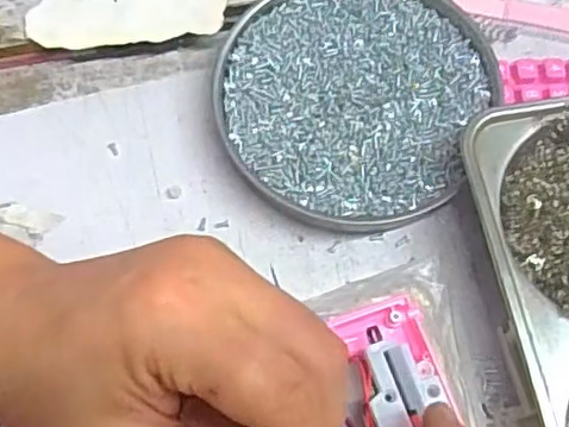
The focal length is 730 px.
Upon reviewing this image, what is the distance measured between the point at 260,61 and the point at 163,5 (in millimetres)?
60

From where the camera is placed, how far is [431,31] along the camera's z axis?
1.208ft

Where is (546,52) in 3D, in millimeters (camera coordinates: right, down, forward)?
(138, -84, 378)

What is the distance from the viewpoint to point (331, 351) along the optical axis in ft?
0.705

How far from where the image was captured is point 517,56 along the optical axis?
0.379m

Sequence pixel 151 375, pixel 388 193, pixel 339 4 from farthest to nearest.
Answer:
pixel 339 4, pixel 388 193, pixel 151 375

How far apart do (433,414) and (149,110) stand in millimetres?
218

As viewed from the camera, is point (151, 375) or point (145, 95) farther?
point (145, 95)

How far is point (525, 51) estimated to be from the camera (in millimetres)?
379

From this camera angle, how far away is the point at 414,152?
13.70 inches

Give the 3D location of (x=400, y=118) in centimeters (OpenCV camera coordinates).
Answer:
(5.7, -4.7, 35.7)

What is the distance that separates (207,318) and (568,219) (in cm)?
17.9

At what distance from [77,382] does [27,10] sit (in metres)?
0.245

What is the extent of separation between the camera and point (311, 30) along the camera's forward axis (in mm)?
374

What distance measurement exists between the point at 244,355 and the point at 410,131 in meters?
0.192

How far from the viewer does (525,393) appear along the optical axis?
0.312m

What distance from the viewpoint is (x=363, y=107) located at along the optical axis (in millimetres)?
363

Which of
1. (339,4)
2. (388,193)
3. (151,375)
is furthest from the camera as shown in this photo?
(339,4)

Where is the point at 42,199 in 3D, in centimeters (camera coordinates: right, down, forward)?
(-11.7, -0.7, 35.8)

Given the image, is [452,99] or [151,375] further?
[452,99]

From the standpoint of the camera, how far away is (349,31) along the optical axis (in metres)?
0.375

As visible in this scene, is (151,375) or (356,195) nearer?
(151,375)

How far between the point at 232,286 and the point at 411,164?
0.163m
